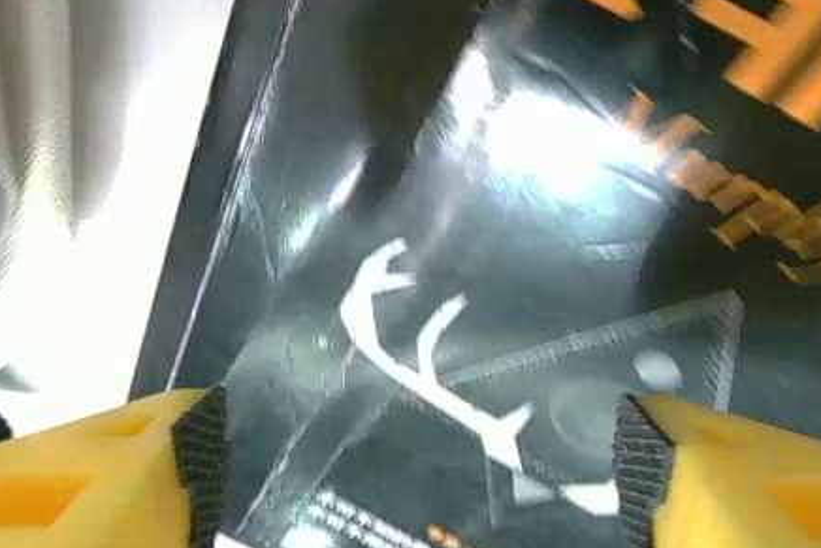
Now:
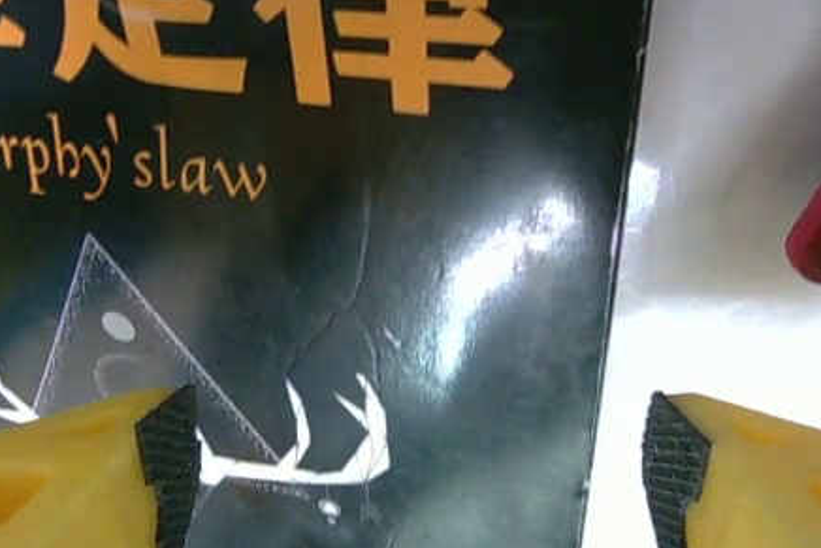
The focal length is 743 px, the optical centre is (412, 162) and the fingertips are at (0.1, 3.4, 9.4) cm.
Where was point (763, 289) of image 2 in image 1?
out of view
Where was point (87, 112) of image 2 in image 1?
out of view
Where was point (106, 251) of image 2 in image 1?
[739, 315]
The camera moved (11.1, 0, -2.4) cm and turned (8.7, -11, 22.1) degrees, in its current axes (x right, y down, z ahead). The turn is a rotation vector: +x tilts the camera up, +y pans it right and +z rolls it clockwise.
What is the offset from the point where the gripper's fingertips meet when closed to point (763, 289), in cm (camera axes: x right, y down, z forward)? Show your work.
Match in image 1: out of view, so can't triangulate
Depth ≈ 9.9 cm
Right of the camera = (x − centre x) × depth / focal length = (763 − 412) × 9.9 / 743 = 4.7 cm
Down from the camera = (y − centre y) × depth / focal length = (289 − 162) × 9.9 / 743 = 1.7 cm
From the fingertips = (right, down, depth) − fingertips = (4.7, 1.7, 9.9) − (0.1, 3.4, 9.4) = (4.6, -1.7, 0.5) cm
Between the fingers? maybe
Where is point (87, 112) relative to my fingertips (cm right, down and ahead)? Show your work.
Match in image 1: out of view, so can't triangulate
Depth ≈ 9.4 cm
Right of the camera = (x − centre x) × depth / focal length = (87 − 412) × 9.4 / 743 = -4.1 cm
Down from the camera = (y − centre y) × depth / focal length = (112 − 162) × 9.4 / 743 = -0.6 cm
From the fingertips = (right, down, depth) − fingertips = (-4.1, -0.6, 9.4) − (0.1, 3.4, 9.4) = (-4.2, -4.0, 0.0) cm
Between the fingers? no
